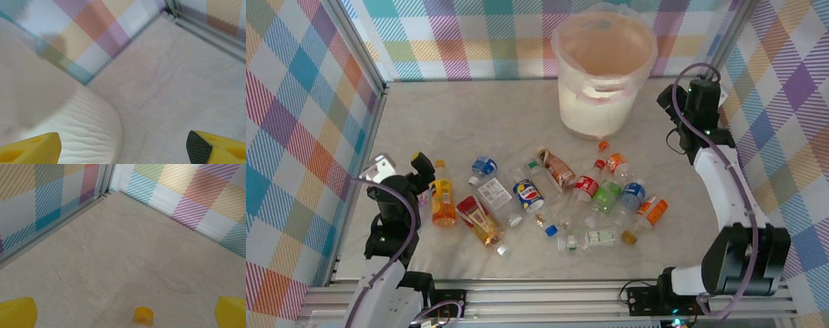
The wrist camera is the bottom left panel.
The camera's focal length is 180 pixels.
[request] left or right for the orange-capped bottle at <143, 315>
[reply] right
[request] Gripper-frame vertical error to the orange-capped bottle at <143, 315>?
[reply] down by 146 mm
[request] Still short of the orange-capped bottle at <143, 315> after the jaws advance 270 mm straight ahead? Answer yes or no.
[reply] no
